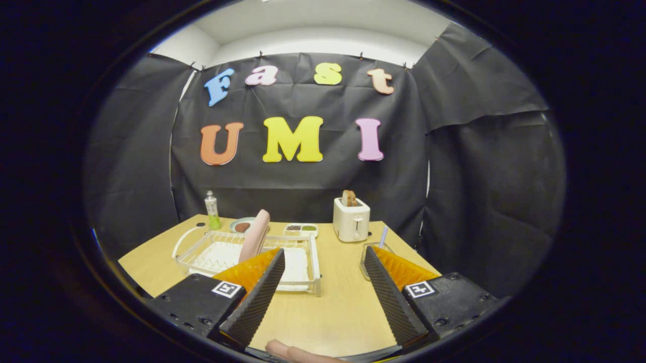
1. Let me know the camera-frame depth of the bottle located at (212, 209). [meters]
About 0.632 m.
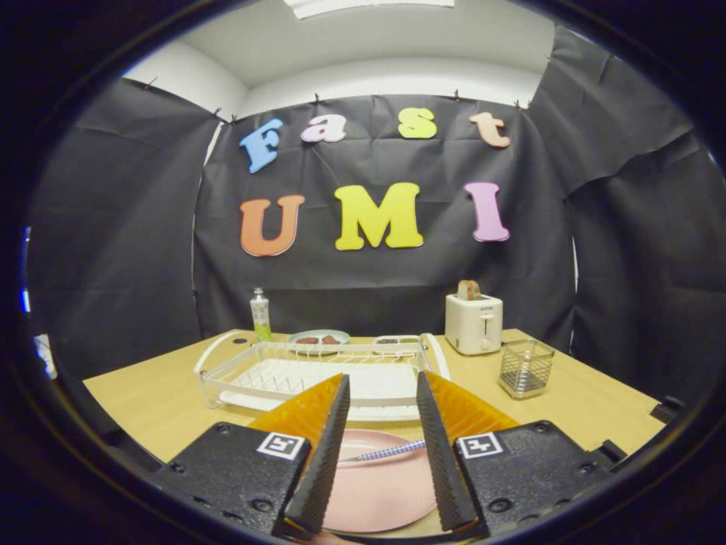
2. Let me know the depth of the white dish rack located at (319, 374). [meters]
About 0.469 m.
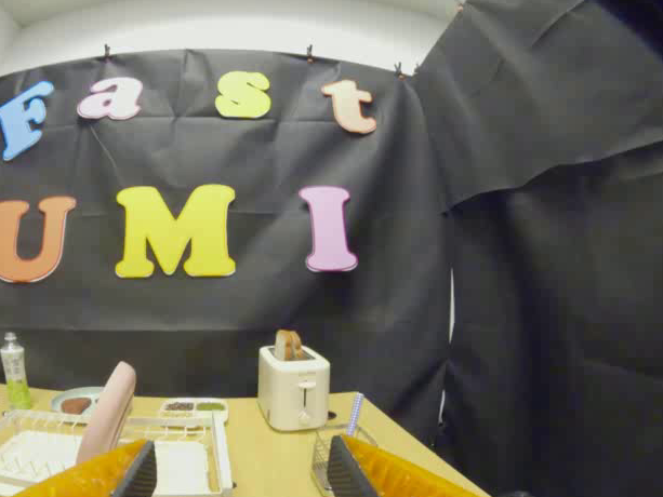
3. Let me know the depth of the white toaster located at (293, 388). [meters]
About 0.612 m.
